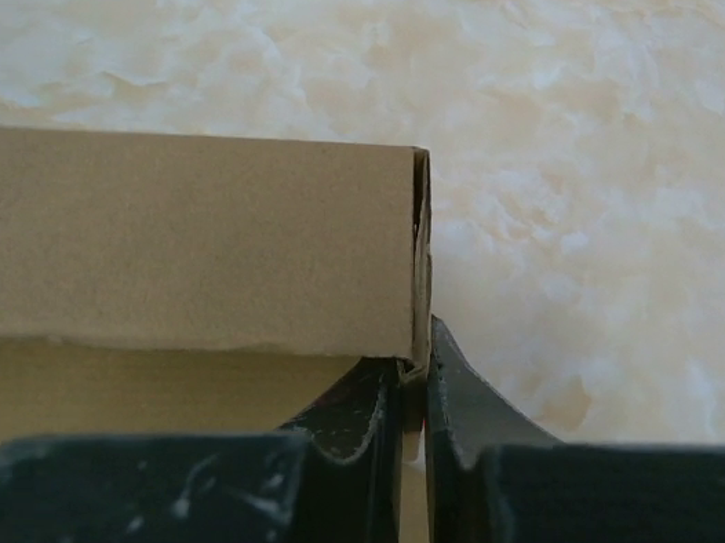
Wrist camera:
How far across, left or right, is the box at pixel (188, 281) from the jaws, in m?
0.040 m left
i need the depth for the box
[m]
0.097 m
